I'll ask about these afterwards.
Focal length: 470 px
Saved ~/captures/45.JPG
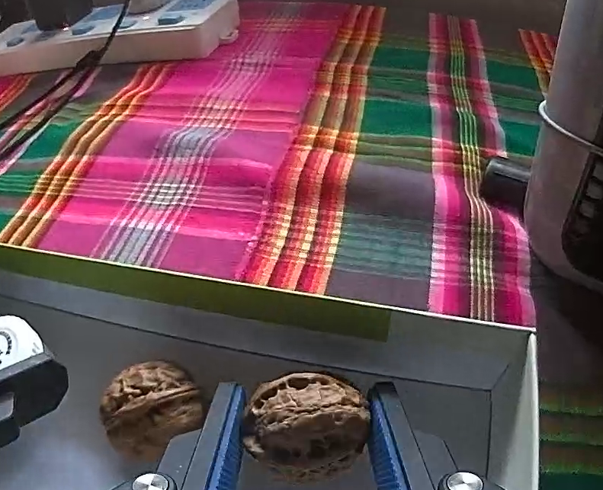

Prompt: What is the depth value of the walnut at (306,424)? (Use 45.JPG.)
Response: ~9.9 cm

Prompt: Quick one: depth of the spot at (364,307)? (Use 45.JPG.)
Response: ~11.7 cm

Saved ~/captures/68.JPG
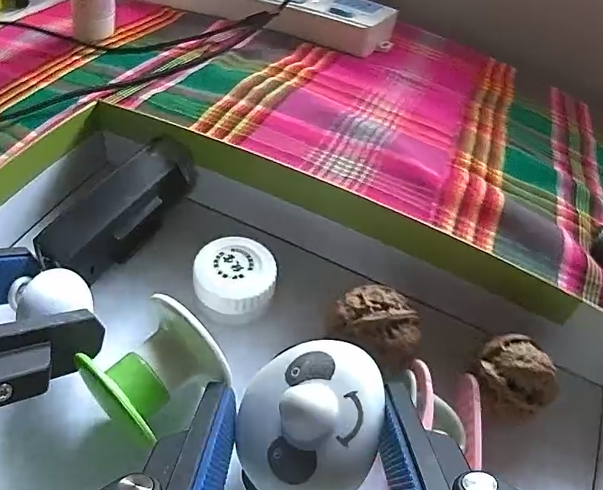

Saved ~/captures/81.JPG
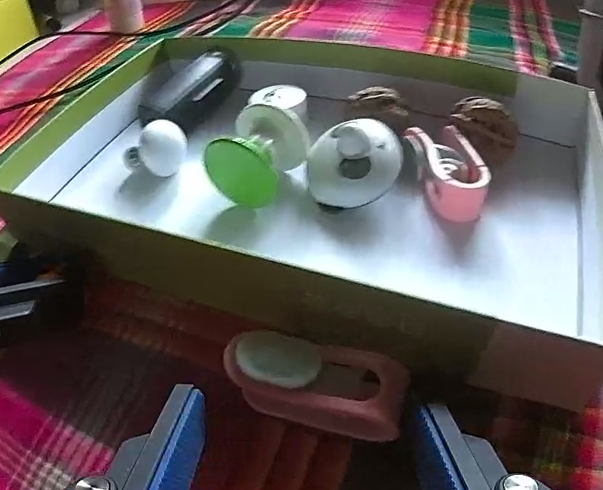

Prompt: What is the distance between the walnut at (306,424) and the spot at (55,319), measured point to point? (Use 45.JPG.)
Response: ~11.0 cm

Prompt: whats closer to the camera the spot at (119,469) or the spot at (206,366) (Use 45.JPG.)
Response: the spot at (119,469)

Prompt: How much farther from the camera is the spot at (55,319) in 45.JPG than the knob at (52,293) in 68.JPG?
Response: 4.2 cm

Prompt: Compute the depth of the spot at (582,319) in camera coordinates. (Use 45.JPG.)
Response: ~14.6 cm

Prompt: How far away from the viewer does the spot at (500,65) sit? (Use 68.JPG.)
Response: ~37.7 cm

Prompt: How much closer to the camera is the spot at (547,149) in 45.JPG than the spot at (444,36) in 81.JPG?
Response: 17.8 cm

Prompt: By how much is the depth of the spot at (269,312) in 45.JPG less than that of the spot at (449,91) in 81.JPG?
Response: 8.5 cm

